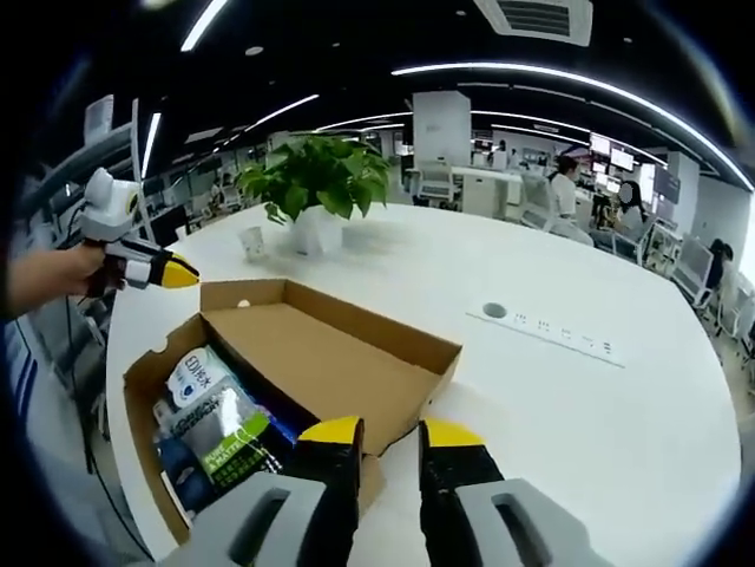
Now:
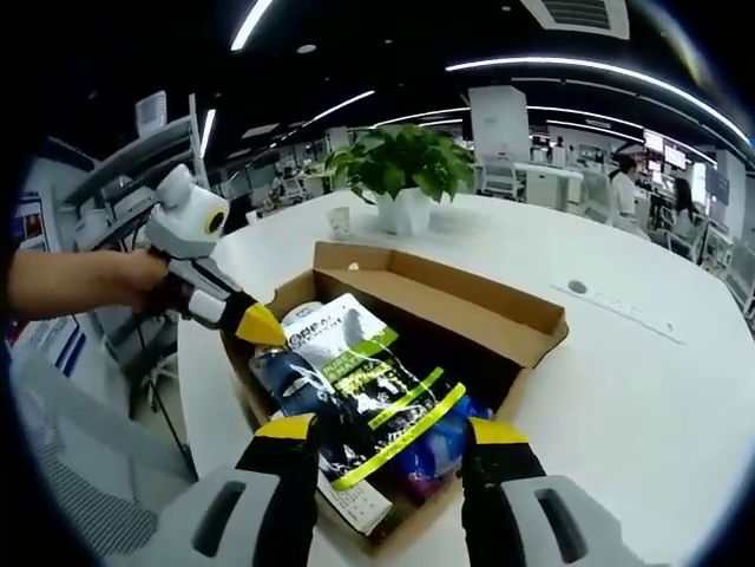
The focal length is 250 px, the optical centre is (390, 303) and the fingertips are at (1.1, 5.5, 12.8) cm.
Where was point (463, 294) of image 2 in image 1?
[355, 332]
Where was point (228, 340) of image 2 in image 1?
[129, 392]
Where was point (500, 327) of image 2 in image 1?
[387, 373]
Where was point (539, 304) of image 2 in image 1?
[434, 343]
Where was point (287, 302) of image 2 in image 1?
[177, 351]
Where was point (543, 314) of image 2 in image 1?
[437, 354]
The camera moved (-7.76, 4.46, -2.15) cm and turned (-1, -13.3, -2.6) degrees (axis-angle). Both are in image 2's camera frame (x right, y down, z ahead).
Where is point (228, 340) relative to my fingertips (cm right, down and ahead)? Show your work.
Match in image 1: (129, 392)
Lens distortion: too large to triangulate
Estimated depth ≈ 24.5 cm
Right of the camera ≈ -18.9 cm
Down from the camera ≈ 4.4 cm
Offset = (right, down, depth) − fingertips = (-18.9, 4.4, 24.5) − (1.1, 5.5, 12.8) = (-20.0, -1.1, 11.7) cm
Would closing now pinch that exact spot? no
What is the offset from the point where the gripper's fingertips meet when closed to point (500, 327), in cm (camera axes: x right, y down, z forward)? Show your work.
Match in image 1: (387, 373)
Lens distortion: too large to triangulate
Estimated depth ≈ 25.5 cm
Right of the camera ≈ 12.2 cm
Down from the camera ≈ 2.7 cm
Offset = (right, down, depth) − fingertips = (12.2, 2.7, 25.5) − (1.1, 5.5, 12.8) = (11.1, -2.8, 12.7) cm
Would closing now pinch that exact spot? no
